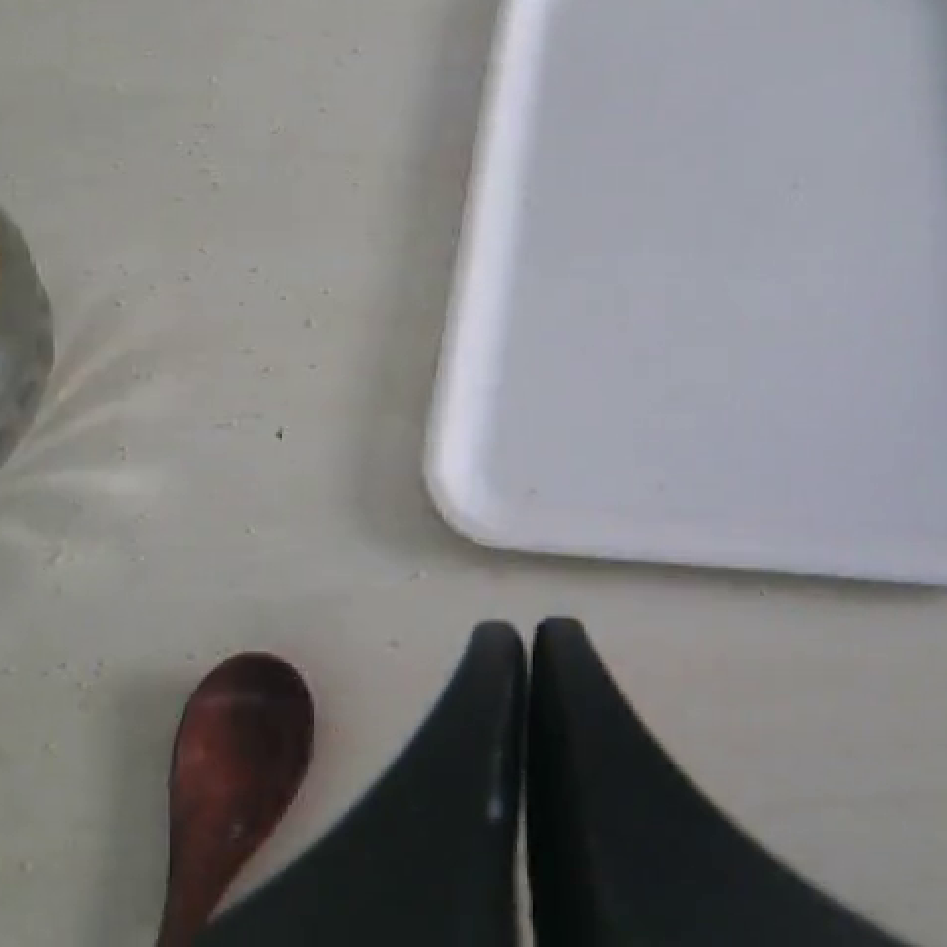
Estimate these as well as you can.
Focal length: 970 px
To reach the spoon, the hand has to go left.
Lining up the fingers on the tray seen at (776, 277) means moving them 3.6 inches to the right and 0.1 inches up.
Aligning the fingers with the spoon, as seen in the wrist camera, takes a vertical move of 4.2 inches down.
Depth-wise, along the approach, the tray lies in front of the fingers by 9.6 inches.
